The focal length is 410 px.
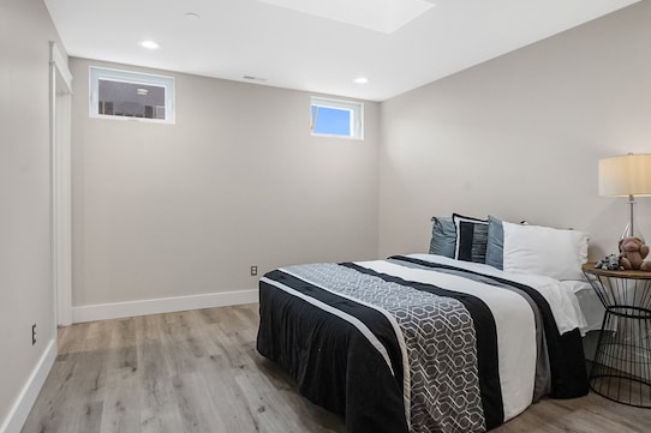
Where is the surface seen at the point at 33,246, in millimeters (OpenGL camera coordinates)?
(-1768, -186, -2602)

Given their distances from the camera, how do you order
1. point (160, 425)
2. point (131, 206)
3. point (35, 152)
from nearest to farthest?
point (160, 425), point (35, 152), point (131, 206)

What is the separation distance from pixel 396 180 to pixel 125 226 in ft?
10.2

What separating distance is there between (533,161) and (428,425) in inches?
97.5

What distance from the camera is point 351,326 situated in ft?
6.44

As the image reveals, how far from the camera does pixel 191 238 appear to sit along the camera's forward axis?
4.53m

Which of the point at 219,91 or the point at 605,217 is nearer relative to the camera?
the point at 605,217

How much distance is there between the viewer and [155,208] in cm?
437

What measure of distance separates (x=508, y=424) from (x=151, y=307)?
3.54m

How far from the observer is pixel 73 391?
2.62 metres

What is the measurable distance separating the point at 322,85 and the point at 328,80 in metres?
0.21

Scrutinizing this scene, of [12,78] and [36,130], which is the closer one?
[12,78]

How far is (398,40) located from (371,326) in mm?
2517

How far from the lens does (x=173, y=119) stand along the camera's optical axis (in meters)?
4.44

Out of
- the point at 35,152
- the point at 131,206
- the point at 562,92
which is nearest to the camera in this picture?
the point at 35,152

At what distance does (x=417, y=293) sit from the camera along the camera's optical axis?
2.38 meters

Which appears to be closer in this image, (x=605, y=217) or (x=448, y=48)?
(x=605, y=217)

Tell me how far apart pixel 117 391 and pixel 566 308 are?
284 centimetres

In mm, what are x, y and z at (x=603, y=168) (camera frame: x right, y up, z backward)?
(1790, 308, -2590)

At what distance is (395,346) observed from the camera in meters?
1.90

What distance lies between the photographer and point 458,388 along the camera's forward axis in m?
2.04

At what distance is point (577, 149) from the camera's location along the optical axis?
312cm

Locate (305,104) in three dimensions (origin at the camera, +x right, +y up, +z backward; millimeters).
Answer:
(-233, 1353, -5102)
